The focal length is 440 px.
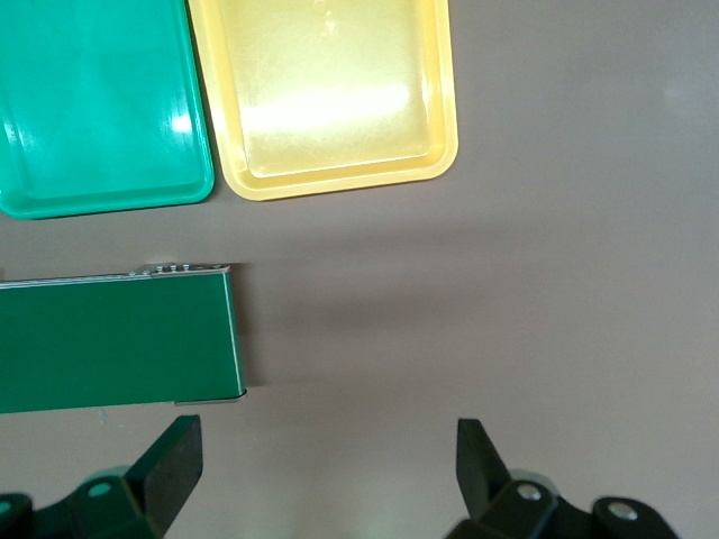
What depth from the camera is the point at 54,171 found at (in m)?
0.50

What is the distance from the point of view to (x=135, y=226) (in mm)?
522

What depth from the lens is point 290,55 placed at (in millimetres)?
480

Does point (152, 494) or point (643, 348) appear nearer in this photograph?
point (152, 494)

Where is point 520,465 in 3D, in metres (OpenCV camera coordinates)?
(0.227, 0.279, 0.619)

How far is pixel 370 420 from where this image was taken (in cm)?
59.4

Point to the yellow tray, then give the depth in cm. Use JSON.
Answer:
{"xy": [338, 94], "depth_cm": 49.2}

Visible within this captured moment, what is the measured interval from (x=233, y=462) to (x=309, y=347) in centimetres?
20.6

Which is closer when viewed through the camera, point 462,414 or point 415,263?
point 415,263

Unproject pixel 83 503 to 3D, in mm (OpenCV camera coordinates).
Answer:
(-65, 54, 100)

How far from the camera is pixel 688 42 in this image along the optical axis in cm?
48.9

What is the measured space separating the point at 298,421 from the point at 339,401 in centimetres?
6.5

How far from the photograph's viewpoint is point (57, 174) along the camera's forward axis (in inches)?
19.84

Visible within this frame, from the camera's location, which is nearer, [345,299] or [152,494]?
[152,494]

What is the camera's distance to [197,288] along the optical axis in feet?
1.56

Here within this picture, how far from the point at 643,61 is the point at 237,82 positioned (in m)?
0.46

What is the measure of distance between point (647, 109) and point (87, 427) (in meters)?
0.82

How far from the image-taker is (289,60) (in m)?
0.48
